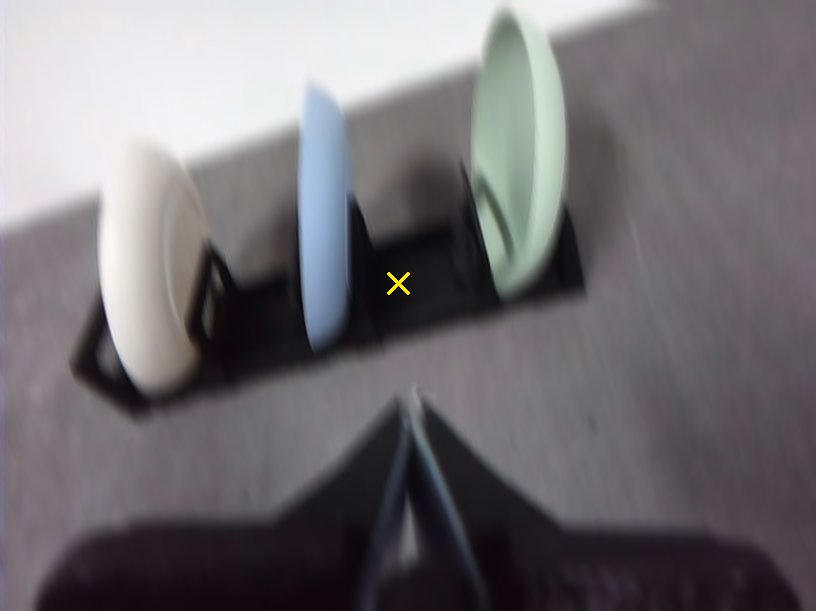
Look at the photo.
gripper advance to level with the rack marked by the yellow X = 14 inches
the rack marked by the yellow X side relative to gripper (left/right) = Left
